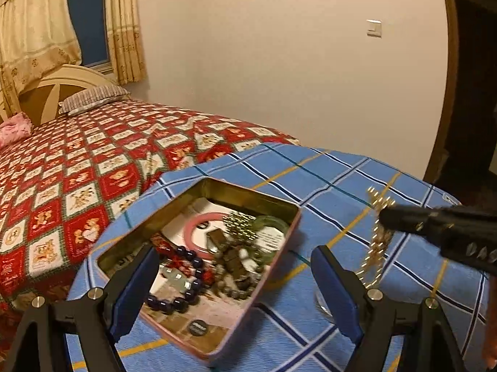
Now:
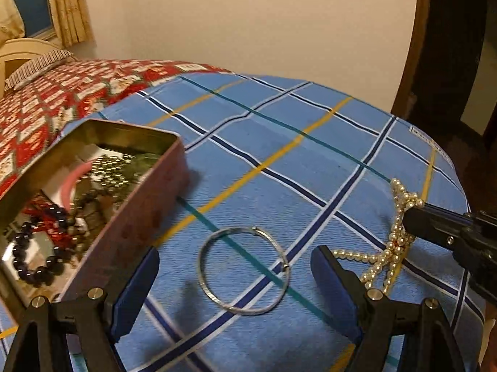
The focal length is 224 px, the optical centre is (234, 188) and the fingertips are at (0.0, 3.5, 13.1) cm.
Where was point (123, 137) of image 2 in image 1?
[231, 196]
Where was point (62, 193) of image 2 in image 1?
[185, 236]
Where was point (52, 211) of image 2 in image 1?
[180, 252]
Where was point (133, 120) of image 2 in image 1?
[236, 181]
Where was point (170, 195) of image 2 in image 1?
[287, 249]
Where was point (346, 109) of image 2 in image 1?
[397, 183]
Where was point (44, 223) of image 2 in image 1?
[174, 261]
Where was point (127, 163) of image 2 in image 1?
[252, 222]
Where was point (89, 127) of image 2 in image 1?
[206, 184]
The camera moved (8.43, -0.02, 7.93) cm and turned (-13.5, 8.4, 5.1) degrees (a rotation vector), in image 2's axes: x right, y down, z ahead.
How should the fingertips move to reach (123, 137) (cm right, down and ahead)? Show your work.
Match in image 1: (231, 196)
Lens distortion: too large to triangulate
Estimated depth ≈ 21.6 cm
Right of the camera ≈ -11.9 cm
Down from the camera ≈ -5.4 cm
From the fingertips = (right, down, depth) - fingertips = (-11.9, -5.4, 21.6) - (0.0, 3.5, 13.1) = (-11.9, -8.9, 8.5) cm
Between the fingers? no
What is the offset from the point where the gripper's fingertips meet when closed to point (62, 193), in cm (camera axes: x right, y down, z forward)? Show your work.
Match in image 1: (185, 236)
Lens distortion: too large to triangulate
Estimated depth ≈ 18.5 cm
Right of the camera ≈ -18.1 cm
Down from the camera ≈ 0.5 cm
From the fingertips = (right, down, depth) - fingertips = (-18.1, 0.5, 18.5) - (0.0, 3.5, 13.1) = (-18.1, -3.0, 5.4) cm
Between the fingers? no
